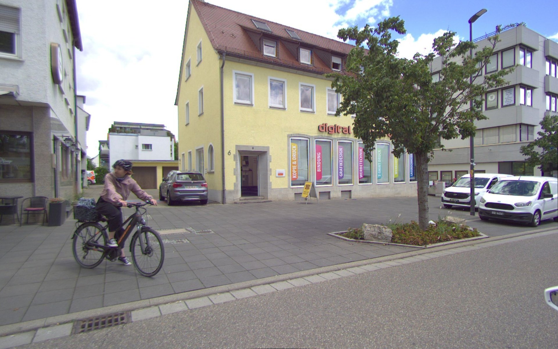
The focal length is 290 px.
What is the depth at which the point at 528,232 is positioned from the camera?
8432mm

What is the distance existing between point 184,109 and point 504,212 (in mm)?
19573

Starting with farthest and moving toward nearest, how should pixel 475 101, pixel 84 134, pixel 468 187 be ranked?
pixel 84 134
pixel 468 187
pixel 475 101

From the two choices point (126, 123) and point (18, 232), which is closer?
point (18, 232)

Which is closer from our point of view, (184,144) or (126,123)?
(184,144)

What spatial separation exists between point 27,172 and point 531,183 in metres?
17.3

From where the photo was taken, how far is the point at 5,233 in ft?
20.8

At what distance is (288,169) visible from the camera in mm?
16455

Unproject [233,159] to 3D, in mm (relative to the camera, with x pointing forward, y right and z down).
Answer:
(14833, -2451, -866)

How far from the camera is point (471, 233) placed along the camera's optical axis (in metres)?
7.75

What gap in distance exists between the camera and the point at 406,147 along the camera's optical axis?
24.8 ft

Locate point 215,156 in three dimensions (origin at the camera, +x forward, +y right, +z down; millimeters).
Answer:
(14905, -3417, -1000)

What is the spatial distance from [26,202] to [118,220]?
5902 mm

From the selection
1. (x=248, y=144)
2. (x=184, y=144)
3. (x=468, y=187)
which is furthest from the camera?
(x=184, y=144)

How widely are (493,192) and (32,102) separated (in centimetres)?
1539

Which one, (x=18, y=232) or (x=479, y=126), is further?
(x=479, y=126)

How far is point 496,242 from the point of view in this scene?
22.6 ft

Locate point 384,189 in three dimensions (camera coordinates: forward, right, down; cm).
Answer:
(2062, 748, 88)

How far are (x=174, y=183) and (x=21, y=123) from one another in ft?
20.0

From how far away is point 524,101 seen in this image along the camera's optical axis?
93.3 feet

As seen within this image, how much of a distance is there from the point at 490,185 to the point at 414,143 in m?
6.19

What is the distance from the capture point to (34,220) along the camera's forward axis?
7.91 metres

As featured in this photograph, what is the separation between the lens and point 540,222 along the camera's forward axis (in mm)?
10399
